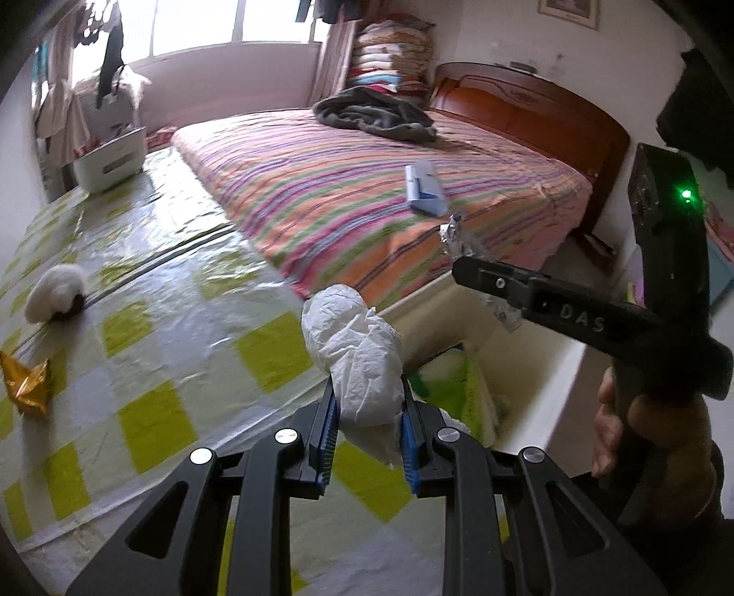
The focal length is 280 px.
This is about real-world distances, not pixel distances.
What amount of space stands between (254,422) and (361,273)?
0.184 meters

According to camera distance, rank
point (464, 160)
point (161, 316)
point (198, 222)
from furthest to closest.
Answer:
1. point (464, 160)
2. point (198, 222)
3. point (161, 316)

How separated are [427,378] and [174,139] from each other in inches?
55.44

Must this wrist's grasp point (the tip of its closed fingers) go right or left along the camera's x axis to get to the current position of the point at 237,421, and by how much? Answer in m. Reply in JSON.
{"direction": "left", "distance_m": 0.083}

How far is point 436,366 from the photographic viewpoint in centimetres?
30.9

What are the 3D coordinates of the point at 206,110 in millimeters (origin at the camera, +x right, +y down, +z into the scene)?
(-1388, -1741, 1673)

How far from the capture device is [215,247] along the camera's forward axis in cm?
28.0

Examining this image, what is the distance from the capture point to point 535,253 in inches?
30.18

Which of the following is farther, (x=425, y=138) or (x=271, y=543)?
(x=425, y=138)

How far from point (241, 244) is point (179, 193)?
0.815ft

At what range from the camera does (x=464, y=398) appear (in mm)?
278

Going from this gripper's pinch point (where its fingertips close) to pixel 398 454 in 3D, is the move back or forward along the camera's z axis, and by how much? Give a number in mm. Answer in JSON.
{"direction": "back", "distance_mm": 33}

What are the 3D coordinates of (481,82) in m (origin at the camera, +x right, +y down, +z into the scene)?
(0.919, -1.830, 1.554)

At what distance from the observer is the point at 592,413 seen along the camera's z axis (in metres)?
0.695

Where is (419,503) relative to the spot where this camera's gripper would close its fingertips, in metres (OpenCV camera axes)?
(0.031, 0.078, 0.004)

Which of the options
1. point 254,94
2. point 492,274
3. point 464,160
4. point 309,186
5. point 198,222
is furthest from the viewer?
point 254,94

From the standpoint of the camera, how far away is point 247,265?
0.866 feet

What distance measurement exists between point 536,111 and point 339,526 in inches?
92.44

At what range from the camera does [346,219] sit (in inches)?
13.02

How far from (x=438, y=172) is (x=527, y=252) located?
14.05 inches

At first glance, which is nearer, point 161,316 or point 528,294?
point 528,294

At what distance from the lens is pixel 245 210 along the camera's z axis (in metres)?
0.388

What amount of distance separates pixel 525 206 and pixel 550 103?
5.580 ft

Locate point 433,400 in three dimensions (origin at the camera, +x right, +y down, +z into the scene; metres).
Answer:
(0.073, 0.099, 0.294)

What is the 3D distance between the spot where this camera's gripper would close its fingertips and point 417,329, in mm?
141

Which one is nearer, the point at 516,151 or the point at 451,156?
the point at 451,156

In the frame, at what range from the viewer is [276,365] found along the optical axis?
191mm
